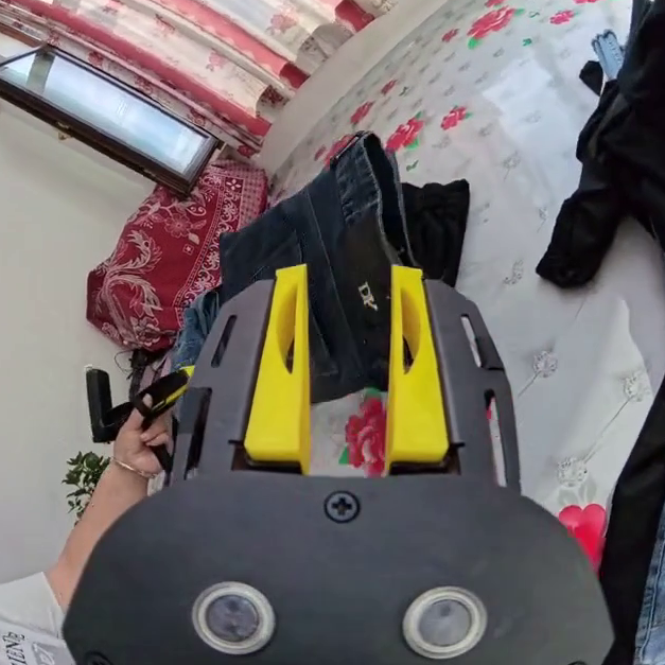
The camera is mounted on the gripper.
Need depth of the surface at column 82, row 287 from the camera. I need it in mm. About 1380 millimeters
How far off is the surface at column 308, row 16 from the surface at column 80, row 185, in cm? About 179.3 centimeters
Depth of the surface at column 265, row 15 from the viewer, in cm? About 85.1 centimeters
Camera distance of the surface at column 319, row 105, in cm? About 131.6 centimeters
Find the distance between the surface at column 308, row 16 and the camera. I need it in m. About 0.855 meters
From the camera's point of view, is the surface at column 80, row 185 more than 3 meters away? No
